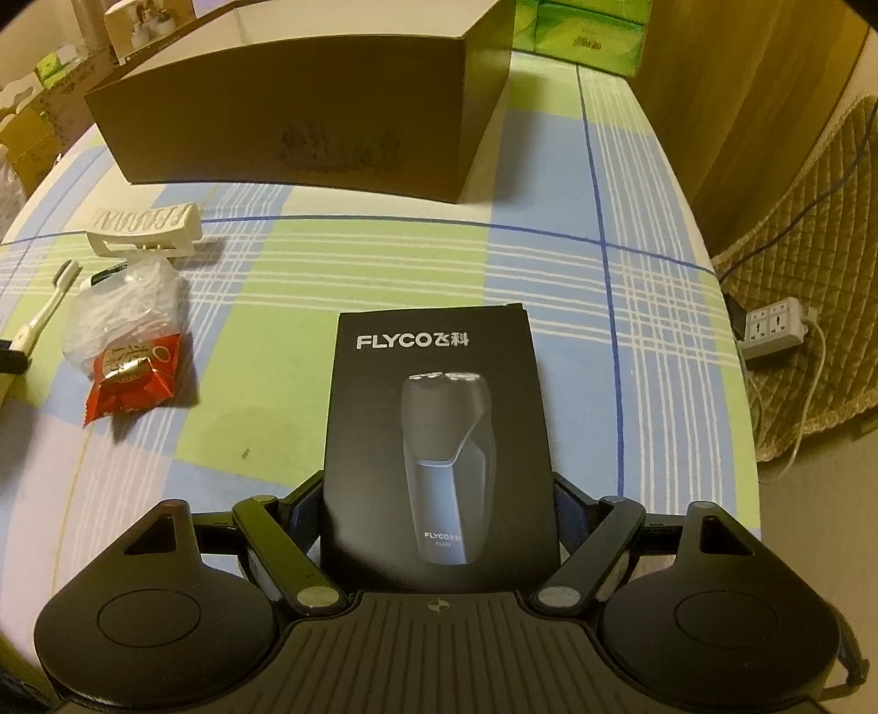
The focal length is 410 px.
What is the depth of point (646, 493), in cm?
17.3
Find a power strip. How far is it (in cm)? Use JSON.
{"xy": [775, 328], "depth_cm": 46.1}
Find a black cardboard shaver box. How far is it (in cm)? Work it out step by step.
Location: (437, 481)
Edges: (326, 448), (548, 448)
Size in the image = 548 - 326 = 222 px
Actual size ≈ 6.8 cm
Distance from the camera = focal length × actual size / size in the image = 410 × 6.8 / 222 = 12.6 cm
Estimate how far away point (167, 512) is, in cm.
7.5
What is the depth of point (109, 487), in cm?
17.0
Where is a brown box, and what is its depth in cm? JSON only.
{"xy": [376, 95], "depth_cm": 18.8}
